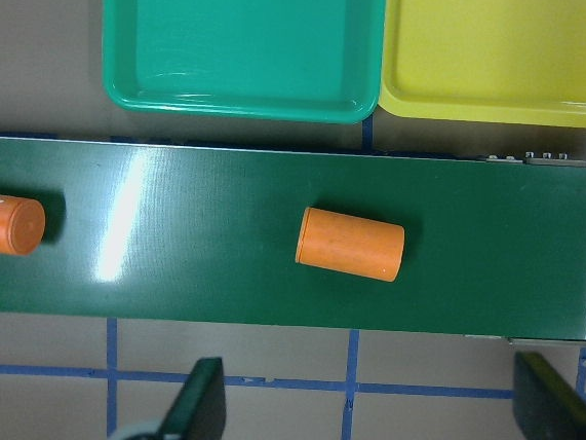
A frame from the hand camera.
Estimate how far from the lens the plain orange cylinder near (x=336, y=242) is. 37.4 centimetres
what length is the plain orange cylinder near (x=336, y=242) 8.2 centimetres
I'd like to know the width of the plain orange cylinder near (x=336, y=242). 4.4 centimetres
